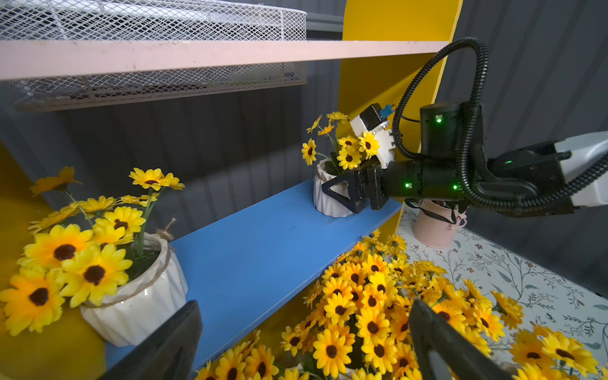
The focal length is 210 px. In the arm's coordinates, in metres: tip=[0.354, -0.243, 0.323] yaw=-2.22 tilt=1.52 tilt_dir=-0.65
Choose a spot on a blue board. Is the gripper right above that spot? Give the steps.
Blue board: pixel (254, 257)
Going straight down, the gripper lands: below the picture
Gap right in the picture ~ -0.077 m
Gap up in the picture ~ 0.180 m
Picture right, in the arm's axes = (cos(yaw), sin(yaw)) = (cos(-2.22), sin(-2.22)) = (-0.605, -0.797)
Picture up, in the arm's axes = (-sin(yaw), cos(yaw)) = (0.797, -0.605)
Move = gap right * picture right + gap up * picture up = -0.077 * (-0.605, -0.797) + 0.180 * (0.797, -0.605) = (0.190, -0.048) m
New position = tip + move = (0.354, -0.243) + (0.190, -0.048) = (0.544, -0.291) m
Distance to move = sqrt(0.190**2 + (-0.048)**2) = 0.196 m
Lined up (within 0.02 m)? 0.196 >= 0.02, so no
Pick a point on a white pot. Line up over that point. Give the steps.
White pot: pixel (125, 319)
Going straight down, the gripper lands: below the picture
Gap right in the picture ~ -0.179 m
Gap up in the picture ~ 0.067 m
Picture right, in the arm's axes = (cos(yaw), sin(yaw)) = (cos(-2.22), sin(-2.22)) = (-0.605, -0.797)
Picture up, in the arm's axes = (-sin(yaw), cos(yaw)) = (0.797, -0.605)
Move = gap right * picture right + gap up * picture up = -0.179 * (-0.605, -0.797) + 0.067 * (0.797, -0.605) = (0.162, 0.102) m
New position = tip + move = (0.354, -0.243) + (0.162, 0.102) = (0.516, -0.141) m
Distance to move = sqrt(0.162**2 + 0.102**2) = 0.191 m
Lined up before moving (within 0.02 m)? 0.191 >= 0.02, so no
